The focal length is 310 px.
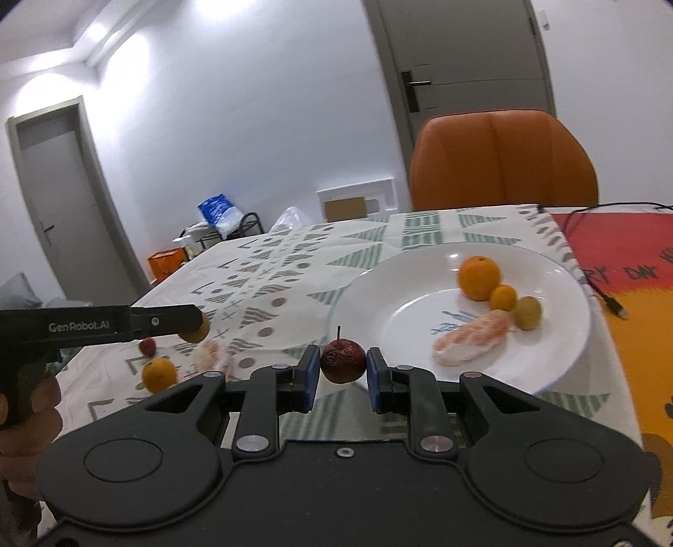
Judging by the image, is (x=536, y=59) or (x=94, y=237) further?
(x=94, y=237)

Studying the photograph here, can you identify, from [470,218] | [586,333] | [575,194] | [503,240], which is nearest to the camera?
[586,333]

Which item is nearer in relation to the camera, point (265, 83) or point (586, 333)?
point (586, 333)

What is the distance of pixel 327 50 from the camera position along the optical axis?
1386mm

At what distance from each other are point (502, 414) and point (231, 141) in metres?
2.120

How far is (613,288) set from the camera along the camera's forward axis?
0.236 metres

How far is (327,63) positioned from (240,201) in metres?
1.077

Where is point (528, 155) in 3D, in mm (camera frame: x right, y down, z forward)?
(448, -302, 634)

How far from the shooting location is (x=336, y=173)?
1753 mm

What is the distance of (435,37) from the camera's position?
1208 mm

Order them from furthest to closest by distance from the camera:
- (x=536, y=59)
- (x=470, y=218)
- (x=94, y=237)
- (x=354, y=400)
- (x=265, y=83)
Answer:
(x=94, y=237), (x=265, y=83), (x=536, y=59), (x=470, y=218), (x=354, y=400)

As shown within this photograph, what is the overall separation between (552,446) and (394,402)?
5.3cm

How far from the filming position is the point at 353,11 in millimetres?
1230

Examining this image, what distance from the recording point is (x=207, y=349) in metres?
0.290

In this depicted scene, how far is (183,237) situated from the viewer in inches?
78.88

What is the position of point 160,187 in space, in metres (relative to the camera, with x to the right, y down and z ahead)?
(-1.491, -0.726, 2.144)

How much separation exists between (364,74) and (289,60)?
1.471 feet

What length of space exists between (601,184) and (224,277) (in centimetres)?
138.7

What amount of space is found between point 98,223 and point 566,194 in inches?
123.14

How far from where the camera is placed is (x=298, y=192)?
188.1 cm

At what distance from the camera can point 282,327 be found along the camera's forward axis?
324mm

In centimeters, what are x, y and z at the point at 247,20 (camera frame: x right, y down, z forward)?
(-58.9, -155.4, 135.2)
